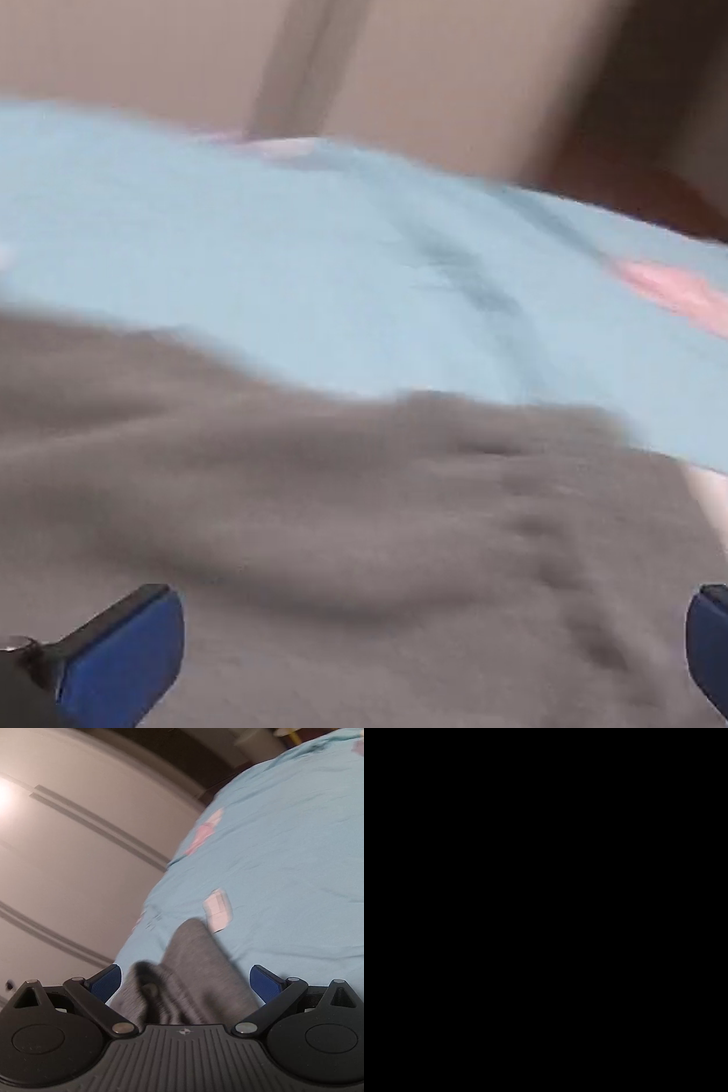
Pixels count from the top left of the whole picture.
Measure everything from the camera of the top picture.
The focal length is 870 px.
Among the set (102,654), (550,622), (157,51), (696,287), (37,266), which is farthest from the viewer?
(157,51)

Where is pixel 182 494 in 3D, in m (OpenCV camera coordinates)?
(-0.055, 0.039, 0.256)

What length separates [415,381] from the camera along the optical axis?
439mm

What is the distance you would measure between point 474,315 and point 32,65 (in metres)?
0.983

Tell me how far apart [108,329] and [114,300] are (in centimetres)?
9.8

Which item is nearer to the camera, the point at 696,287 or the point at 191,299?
the point at 191,299

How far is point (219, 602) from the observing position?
25.3 centimetres

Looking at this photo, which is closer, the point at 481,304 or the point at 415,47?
the point at 481,304

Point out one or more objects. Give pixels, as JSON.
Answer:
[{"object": "grey pants", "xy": [243, 548]}]

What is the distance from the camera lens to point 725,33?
2.369 m

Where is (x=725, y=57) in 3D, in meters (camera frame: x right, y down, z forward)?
(1.082, -0.942, 2.364)

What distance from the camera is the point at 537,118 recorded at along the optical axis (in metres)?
1.517

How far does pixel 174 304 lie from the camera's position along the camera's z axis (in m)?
0.426

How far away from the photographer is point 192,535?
0.818ft

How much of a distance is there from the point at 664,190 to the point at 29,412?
2.606 m

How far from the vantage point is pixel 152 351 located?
31.8cm

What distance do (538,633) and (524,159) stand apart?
1390mm

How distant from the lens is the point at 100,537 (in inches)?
9.39
